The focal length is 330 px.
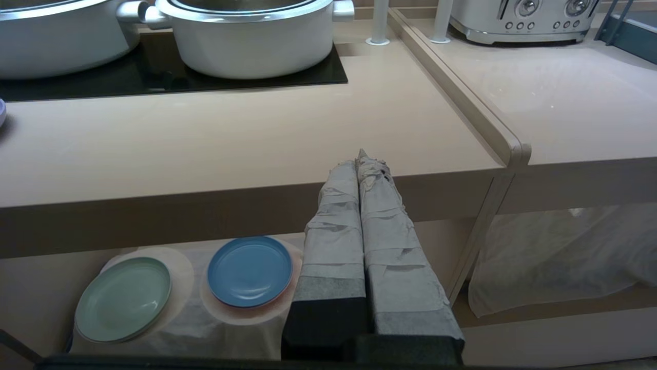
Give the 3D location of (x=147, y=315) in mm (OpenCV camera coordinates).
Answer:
(-388, 268, 684)

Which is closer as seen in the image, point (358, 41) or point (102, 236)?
point (102, 236)

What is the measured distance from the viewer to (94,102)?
1.800ft

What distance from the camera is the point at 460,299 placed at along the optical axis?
2.603 feet

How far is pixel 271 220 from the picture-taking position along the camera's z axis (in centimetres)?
42.2

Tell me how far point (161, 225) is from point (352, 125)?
0.950 feet

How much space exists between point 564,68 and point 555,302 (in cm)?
54.1

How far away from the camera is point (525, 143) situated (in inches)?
16.25

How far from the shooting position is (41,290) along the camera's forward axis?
641 millimetres

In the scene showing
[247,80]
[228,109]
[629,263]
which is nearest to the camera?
[228,109]

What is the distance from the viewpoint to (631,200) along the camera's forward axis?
0.490 meters

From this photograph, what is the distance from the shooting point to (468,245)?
0.534 m

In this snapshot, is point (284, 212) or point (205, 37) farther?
point (205, 37)

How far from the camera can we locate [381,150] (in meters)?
0.438

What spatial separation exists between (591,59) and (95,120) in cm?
94.5

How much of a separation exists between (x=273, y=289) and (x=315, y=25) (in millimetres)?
539

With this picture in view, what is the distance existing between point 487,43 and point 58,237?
33.63 inches

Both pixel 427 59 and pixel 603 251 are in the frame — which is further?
pixel 603 251

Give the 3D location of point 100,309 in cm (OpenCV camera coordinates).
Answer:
(-49.7, 26.1, 69.9)

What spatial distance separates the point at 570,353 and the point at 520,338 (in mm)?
243

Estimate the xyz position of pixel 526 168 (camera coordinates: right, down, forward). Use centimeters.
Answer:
(24.9, -2.4, 42.1)

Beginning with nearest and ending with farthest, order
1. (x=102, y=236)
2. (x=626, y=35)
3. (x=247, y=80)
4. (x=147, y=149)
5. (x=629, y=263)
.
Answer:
1. (x=102, y=236)
2. (x=147, y=149)
3. (x=247, y=80)
4. (x=626, y=35)
5. (x=629, y=263)

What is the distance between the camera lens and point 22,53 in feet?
1.829
